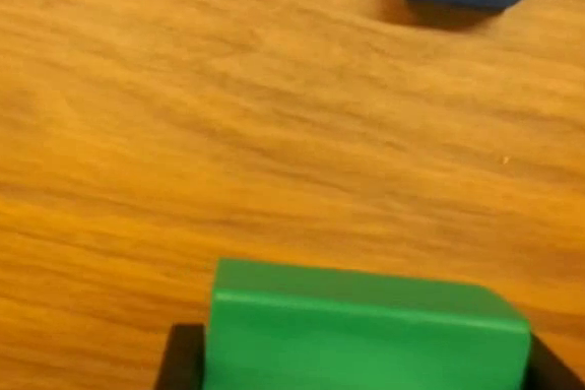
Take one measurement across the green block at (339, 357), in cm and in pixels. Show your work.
Real span ≈ 6.2 cm
Edge pixels: (207, 343), (522, 378)
Span in the image = √((522 − 207)² + (378 − 343)²) = 317 px
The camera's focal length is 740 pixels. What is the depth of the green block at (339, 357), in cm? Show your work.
Depth = focal length × real span / span in the image = 740 × 6.2 / 317 = 14.5 cm
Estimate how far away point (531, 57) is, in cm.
23.0
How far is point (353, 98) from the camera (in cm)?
23.0
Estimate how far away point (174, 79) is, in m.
0.229
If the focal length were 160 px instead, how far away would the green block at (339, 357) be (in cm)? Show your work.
Depth = focal length × real span / span in the image = 160 × 6.2 / 317 = 3.1 cm
